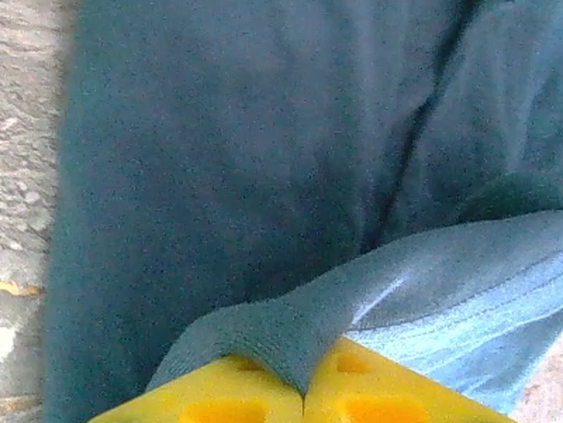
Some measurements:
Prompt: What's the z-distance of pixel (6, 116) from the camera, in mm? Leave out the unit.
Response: 128

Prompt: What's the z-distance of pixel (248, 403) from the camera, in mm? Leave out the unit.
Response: 73

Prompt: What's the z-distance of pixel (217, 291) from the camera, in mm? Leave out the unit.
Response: 176

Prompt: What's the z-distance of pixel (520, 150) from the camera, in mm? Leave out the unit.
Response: 231

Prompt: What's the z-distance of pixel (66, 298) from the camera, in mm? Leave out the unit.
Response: 152

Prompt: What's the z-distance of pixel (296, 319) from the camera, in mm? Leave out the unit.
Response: 85

